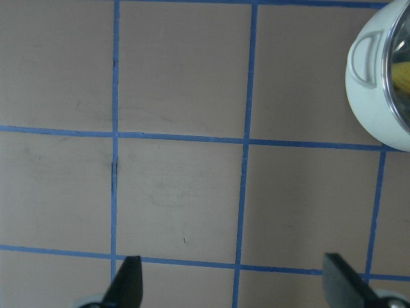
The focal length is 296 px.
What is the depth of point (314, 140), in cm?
52.4
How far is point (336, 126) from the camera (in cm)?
51.8
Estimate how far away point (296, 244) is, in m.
0.547
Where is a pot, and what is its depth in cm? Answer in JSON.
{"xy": [377, 89], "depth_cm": 39.8}
